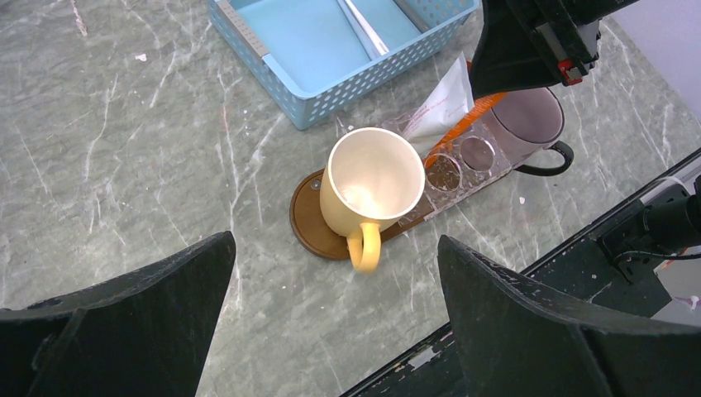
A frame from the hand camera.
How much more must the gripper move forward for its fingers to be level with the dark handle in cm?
20.0 centimeters
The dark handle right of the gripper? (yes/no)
yes
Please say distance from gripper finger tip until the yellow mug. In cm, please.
21.4 centimeters
